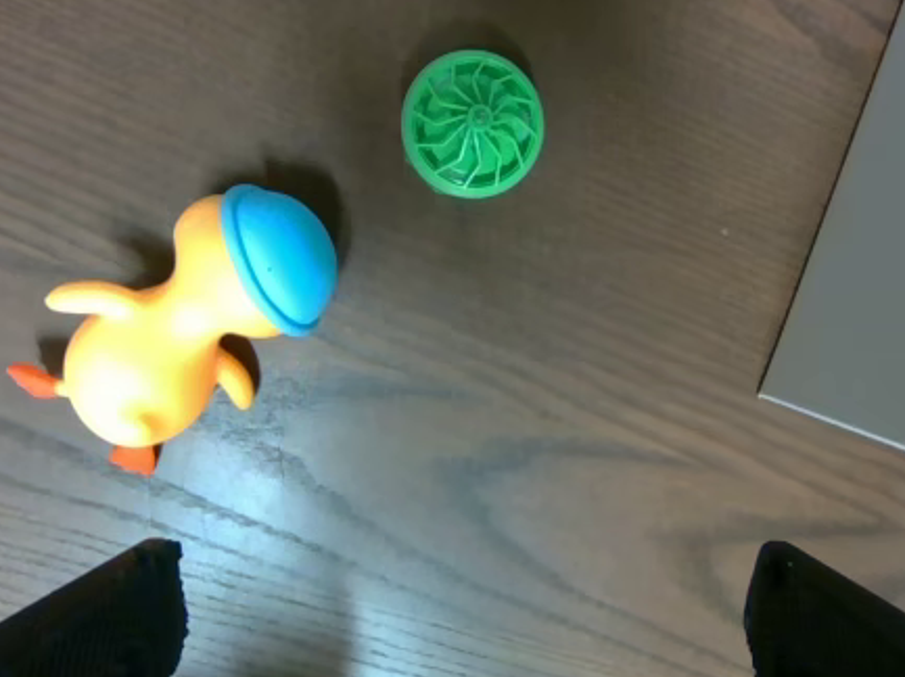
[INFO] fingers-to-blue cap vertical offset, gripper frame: up 0.5 cm
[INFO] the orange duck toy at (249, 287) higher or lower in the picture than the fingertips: higher
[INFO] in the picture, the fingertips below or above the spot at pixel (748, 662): above
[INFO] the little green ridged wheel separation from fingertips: 18.1 cm
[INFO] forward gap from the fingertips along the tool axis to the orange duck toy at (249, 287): 12.7 cm
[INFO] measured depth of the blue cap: 21.6 cm
